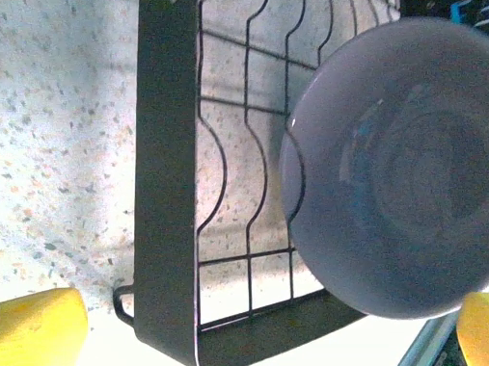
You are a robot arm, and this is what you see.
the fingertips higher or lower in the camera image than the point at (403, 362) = higher
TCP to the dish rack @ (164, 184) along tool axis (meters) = 0.064
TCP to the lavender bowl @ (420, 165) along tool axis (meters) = 0.137
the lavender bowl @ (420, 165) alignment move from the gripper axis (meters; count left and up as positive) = (-0.089, -0.025)
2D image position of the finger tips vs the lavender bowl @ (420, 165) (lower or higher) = lower
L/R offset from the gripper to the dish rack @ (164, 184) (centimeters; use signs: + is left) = +4.3
